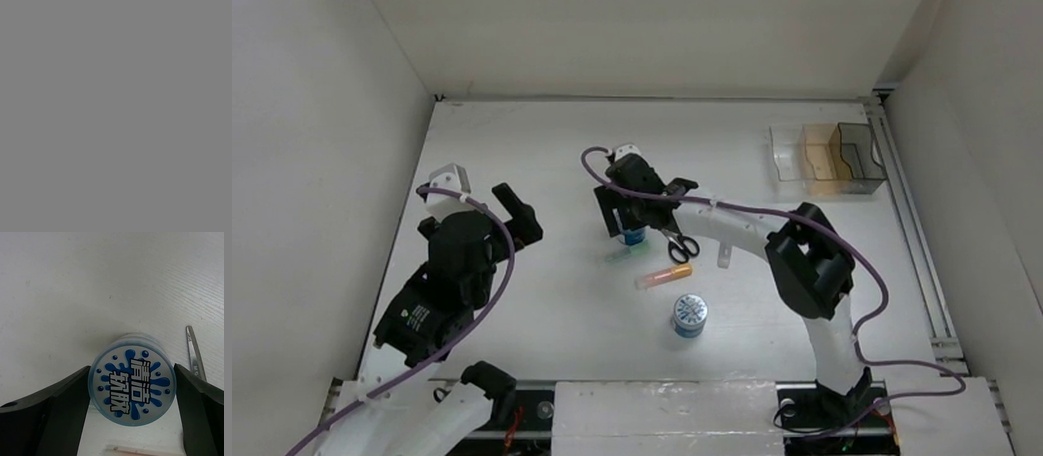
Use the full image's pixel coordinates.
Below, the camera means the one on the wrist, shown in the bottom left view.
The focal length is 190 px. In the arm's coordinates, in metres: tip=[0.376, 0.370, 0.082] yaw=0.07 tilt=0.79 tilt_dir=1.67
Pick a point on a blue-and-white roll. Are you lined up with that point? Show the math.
Blue-and-white roll: pixel (132, 388)
Going straight down, the gripper lands at: (133, 369)
Gap right in the image ≈ 0.000 m
Gap up in the image ≈ -0.010 m
Image right, in the arm's axes = (cos(yaw), sin(yaw)) = (cos(0.07), sin(0.07)) = (0.998, 0.070)
Image up, in the arm's axes = (-sin(yaw), cos(yaw)) = (-0.070, 0.998)
Move = gap right × image right + gap up × image up = 0.000 × (0.998, 0.070) + (-0.010) × (-0.070, 0.998) = (0.001, -0.010) m
Target = tip + move = (0.376, 0.370) + (0.001, -0.010) = (0.377, 0.360) m
Distance to move = √(0.001² + (-0.010)²) = 0.010 m
Lined up (within 0.02 m)? 0.010 < 0.02, so yes
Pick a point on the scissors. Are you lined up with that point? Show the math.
Scissors: pixel (195, 355)
Going straight down, the gripper lands at: (133, 369)
Gap right in the image ≈ 0.061 m
Gap up in the image ≈ 0.004 m
Image right, in the arm's axes = (cos(yaw), sin(yaw)) = (cos(0.07), sin(0.07)) = (0.998, 0.070)
Image up, in the arm's axes = (-sin(yaw), cos(yaw)) = (-0.070, 0.998)
Move = gap right × image right + gap up × image up = 0.061 × (0.998, 0.070) + 0.004 × (-0.070, 0.998) = (0.061, 0.008) m
Target = tip + move = (0.376, 0.370) + (0.061, 0.008) = (0.437, 0.378) m
Distance to move = √(0.061² + 0.008²) = 0.062 m
Lined up (within 0.02 m)? 0.062 ≥ 0.02, so no
